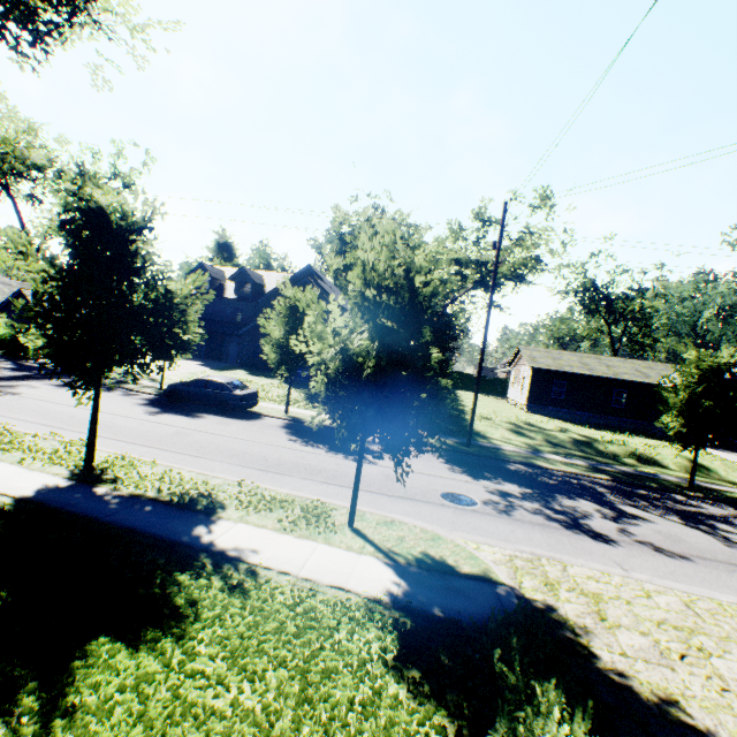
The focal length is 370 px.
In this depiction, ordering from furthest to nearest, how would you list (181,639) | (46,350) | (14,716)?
(46,350) → (181,639) → (14,716)

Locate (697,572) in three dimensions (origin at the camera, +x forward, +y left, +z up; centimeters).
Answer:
(845, -753, -468)

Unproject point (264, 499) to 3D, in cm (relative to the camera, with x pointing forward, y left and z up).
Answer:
(880, 249, -312)

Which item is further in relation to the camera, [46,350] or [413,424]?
[46,350]

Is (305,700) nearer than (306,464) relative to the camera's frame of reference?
Yes

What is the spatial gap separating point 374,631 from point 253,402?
50.7 ft

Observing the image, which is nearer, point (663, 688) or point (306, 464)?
point (663, 688)

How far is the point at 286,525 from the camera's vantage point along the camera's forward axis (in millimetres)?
7672

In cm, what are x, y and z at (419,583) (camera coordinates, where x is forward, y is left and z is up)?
(638, -89, -372)

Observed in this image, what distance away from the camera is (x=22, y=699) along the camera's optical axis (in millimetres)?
3285

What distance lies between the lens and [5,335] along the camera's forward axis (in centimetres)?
2644

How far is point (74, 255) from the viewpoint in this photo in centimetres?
843

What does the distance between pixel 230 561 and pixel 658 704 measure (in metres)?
6.24

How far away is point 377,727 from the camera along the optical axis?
11.6ft

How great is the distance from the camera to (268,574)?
6.03 m

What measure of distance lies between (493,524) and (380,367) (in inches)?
216

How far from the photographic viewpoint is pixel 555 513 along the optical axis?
1102cm

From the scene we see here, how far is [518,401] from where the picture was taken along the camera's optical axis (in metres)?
37.8

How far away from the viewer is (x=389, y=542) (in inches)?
300

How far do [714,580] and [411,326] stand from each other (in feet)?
29.0

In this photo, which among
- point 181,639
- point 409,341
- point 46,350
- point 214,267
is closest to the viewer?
point 181,639

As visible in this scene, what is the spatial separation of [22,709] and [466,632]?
16.1 ft

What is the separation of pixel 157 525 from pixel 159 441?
6.26 metres
